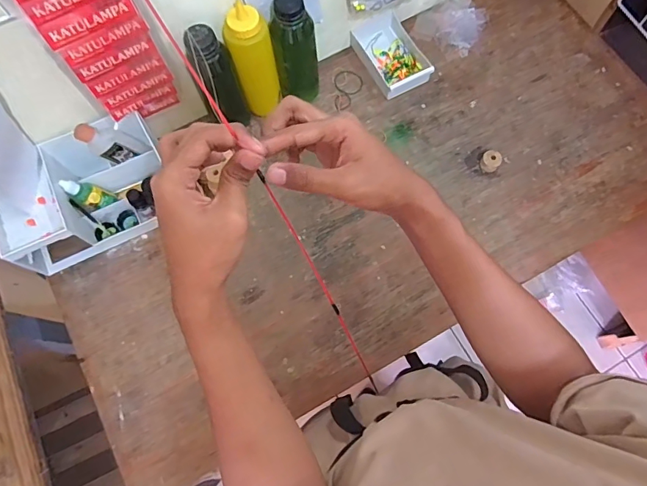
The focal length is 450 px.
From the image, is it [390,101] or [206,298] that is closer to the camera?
[206,298]

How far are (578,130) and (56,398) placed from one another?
1.135m

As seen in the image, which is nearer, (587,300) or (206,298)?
(206,298)

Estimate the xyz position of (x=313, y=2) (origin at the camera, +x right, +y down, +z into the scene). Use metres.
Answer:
(-0.014, -0.338, 0.636)

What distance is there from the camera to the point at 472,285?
1.245 feet

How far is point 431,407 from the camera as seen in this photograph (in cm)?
39.8

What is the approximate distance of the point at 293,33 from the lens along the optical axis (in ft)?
2.038

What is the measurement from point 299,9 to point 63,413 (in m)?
0.945

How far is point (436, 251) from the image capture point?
1.242 feet

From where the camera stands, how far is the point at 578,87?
745mm

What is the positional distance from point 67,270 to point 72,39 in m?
0.345

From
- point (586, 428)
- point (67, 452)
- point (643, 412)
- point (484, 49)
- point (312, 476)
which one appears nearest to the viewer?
point (643, 412)

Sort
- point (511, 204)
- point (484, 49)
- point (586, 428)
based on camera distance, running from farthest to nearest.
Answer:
point (484, 49)
point (511, 204)
point (586, 428)

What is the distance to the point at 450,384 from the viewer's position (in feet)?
1.717

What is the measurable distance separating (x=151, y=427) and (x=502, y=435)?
47.4 centimetres

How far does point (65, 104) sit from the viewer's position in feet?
2.022

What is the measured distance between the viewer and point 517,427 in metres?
0.336

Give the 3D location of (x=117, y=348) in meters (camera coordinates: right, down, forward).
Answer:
(-0.291, 0.149, 0.651)

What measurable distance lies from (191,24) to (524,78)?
536mm

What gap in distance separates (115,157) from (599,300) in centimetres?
132.0

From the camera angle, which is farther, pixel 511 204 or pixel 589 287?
pixel 589 287

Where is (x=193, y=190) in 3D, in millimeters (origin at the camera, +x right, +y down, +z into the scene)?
(-87, -35, 309)

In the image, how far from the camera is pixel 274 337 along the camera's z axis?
65.1 cm
